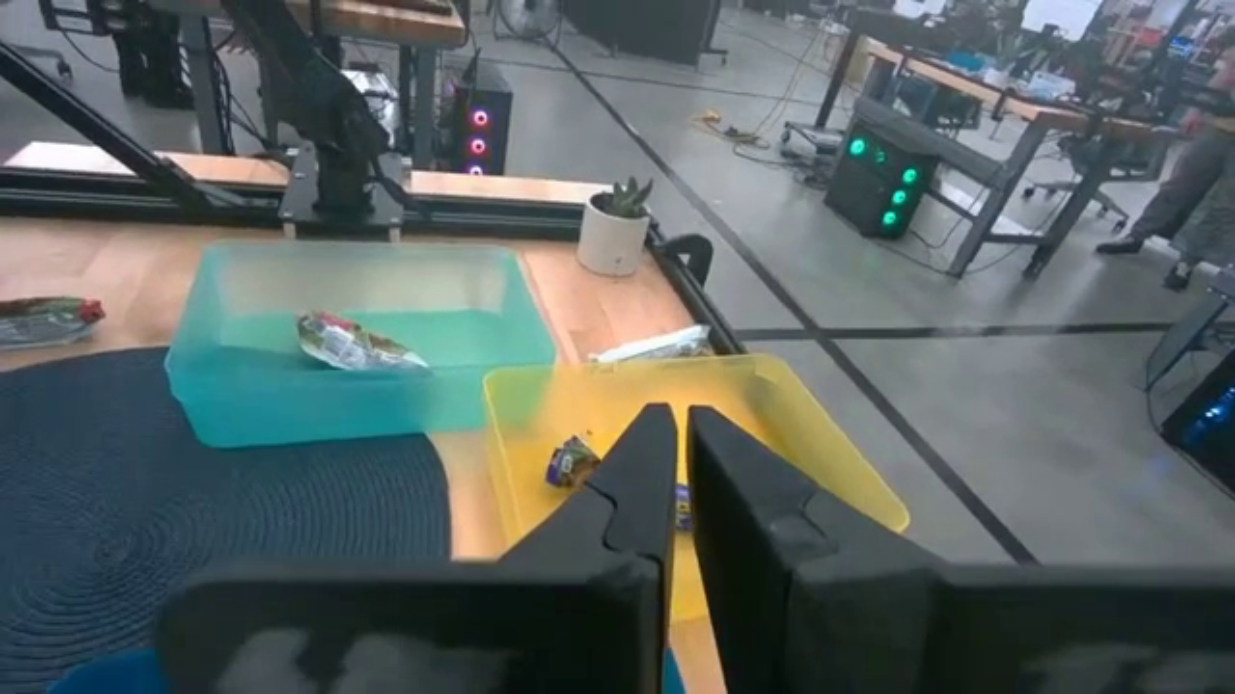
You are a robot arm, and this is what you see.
The width of the teal tray at (439, 295) is 10.1 in.
The estimated distance from the teal tray at (439, 295) to the yellow tray at (550, 403) is 7.9 in.
The camera sees the teal tray at (439, 295) at a depth of 23.9 in.
